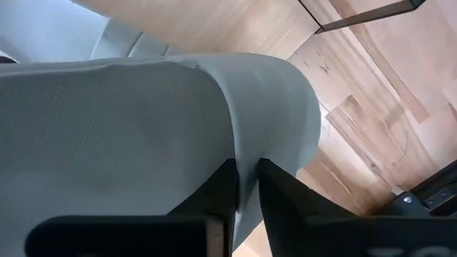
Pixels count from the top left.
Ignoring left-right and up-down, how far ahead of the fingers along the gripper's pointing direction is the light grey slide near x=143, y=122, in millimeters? 28 millimeters
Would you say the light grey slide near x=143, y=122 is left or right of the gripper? Left
